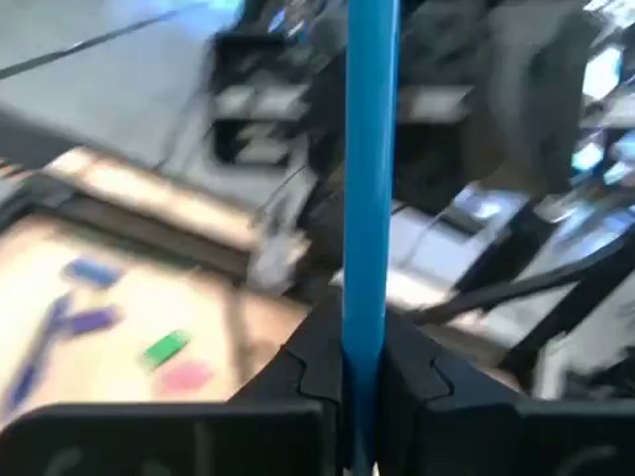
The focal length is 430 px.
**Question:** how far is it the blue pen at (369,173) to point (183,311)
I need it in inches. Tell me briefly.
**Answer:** Straight line: 17.8 inches.

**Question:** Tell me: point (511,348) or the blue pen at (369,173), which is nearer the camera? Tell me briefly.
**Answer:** The blue pen at (369,173), by the look of it.

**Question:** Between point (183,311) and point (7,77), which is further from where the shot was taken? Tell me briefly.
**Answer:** Point (7,77), I'd say.

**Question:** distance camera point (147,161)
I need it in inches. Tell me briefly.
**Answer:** It's roughly 92.0 inches from the lens.

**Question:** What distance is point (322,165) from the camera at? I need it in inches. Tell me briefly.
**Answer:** Roughly 6.5 inches.

